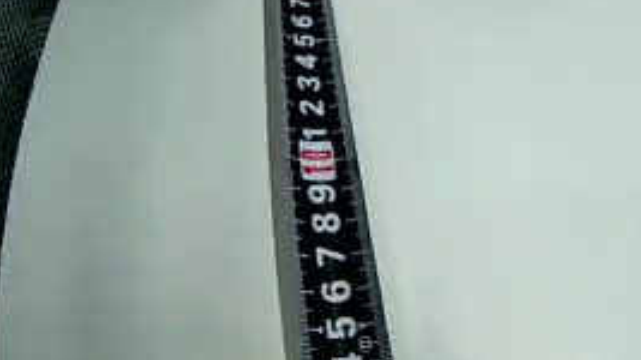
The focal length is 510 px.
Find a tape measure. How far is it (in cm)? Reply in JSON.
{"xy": [334, 318], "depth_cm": 13.5}
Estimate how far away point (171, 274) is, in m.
0.148
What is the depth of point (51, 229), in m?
0.153
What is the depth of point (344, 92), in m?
0.173
